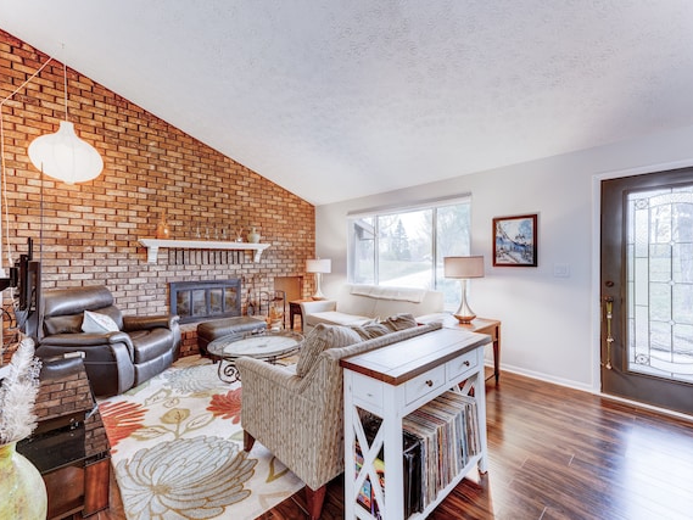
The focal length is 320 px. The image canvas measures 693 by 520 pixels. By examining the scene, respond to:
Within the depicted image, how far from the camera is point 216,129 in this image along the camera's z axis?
4244 mm

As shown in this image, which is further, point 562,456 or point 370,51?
point 370,51

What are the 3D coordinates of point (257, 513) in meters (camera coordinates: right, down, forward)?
(-0.44, 1.25, 1.59)

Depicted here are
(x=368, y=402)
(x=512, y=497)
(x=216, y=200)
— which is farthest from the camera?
(x=216, y=200)

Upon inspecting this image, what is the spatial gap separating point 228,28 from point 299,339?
2.79 metres

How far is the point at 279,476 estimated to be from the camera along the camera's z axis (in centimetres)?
184

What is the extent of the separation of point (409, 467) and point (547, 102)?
2.81 metres

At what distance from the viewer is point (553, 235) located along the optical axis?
3092 mm

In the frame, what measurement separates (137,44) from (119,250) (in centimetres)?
230

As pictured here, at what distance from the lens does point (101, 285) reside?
3.88 meters

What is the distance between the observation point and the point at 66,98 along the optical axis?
373 cm

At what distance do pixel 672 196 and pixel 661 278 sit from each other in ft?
2.21

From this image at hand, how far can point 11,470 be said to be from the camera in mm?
879

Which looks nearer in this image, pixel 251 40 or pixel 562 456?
pixel 562 456

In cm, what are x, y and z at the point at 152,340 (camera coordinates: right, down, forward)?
(-194, 81, 329)

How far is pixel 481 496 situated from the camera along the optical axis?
1.66m

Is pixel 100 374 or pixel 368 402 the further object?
pixel 100 374

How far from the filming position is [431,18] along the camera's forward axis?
2.07 metres

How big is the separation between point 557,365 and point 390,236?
106 inches

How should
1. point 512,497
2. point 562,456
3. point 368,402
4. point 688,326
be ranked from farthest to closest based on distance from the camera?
1. point 688,326
2. point 562,456
3. point 512,497
4. point 368,402

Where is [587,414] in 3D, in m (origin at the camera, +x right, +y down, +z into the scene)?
(1.94, 1.24, 2.46)

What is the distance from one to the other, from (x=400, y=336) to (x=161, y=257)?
12.4 ft

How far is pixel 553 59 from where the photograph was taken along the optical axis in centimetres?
213
